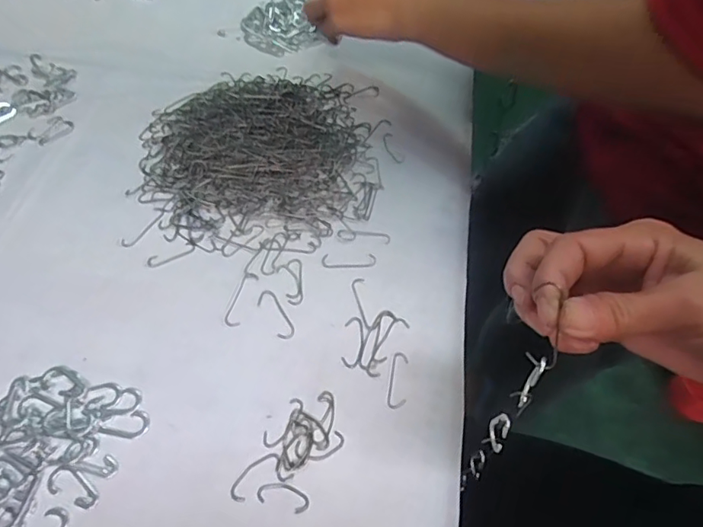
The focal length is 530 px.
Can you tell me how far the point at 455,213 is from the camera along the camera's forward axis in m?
0.458

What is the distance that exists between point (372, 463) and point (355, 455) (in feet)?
0.039

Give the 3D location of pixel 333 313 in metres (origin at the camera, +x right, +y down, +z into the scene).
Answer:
(-0.014, 0.038, 0.405)

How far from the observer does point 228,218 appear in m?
0.454

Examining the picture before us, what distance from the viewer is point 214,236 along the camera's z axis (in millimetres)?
443

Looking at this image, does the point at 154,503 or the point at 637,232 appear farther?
the point at 154,503

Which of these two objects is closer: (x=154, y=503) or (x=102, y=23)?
(x=154, y=503)

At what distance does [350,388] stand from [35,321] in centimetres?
24.3

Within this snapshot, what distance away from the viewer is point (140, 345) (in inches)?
15.21

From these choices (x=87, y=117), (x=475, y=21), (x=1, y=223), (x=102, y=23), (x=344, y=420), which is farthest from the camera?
(x=102, y=23)

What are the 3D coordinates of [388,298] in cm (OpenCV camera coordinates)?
(2.9, 2.7, 41.0)

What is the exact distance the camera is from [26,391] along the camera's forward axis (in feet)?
1.195

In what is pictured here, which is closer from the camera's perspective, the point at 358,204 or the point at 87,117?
the point at 358,204

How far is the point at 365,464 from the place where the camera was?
1.124 feet

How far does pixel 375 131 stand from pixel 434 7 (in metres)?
0.134

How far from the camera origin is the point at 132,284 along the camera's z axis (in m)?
0.417

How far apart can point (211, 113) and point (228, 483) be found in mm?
332

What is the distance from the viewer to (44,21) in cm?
60.5

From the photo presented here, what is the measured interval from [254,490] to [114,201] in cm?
27.9

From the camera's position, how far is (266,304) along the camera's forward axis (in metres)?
0.408

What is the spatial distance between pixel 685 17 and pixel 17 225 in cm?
49.8

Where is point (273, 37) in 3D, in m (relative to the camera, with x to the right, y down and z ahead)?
(-0.088, -0.257, 0.601)

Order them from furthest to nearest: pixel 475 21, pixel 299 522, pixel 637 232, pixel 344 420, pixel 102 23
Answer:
1. pixel 102 23
2. pixel 475 21
3. pixel 344 420
4. pixel 299 522
5. pixel 637 232
